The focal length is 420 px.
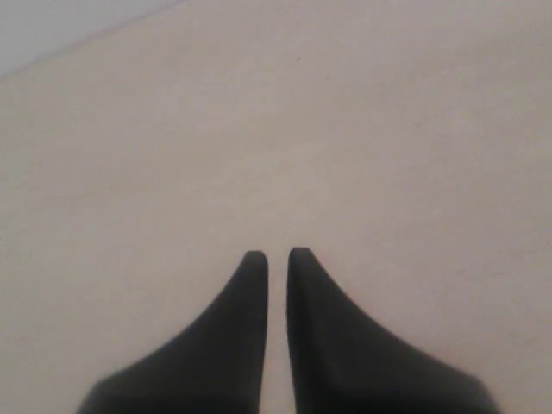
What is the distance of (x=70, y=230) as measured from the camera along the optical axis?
0.33m

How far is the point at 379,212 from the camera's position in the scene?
10.36 inches

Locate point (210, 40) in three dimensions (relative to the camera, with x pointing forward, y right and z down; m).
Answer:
(0.380, -0.057, -0.131)

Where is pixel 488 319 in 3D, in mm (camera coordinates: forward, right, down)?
(221, 110, 68)

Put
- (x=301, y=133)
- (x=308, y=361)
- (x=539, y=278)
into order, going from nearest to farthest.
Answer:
(x=308, y=361) < (x=539, y=278) < (x=301, y=133)

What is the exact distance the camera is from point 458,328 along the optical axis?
0.731 feet

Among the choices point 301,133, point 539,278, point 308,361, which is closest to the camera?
point 308,361

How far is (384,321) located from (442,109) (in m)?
0.14

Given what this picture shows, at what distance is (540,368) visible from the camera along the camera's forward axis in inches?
8.09

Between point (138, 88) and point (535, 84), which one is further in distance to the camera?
point (138, 88)

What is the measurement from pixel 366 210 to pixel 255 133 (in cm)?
10.5

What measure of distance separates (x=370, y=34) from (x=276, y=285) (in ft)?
0.92

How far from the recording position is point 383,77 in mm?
308

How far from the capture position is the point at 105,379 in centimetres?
26.5

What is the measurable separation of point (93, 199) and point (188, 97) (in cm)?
11.2

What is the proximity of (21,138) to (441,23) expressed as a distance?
14.59 inches

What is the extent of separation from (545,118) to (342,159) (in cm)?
12.3

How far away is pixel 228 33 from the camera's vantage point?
0.38 meters

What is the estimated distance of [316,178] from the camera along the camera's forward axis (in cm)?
28.6

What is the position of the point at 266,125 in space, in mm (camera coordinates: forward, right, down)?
(319, -6, -47)

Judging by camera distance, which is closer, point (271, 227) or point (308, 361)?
point (308, 361)

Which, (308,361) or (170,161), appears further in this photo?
(170,161)

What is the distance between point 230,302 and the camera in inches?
3.43
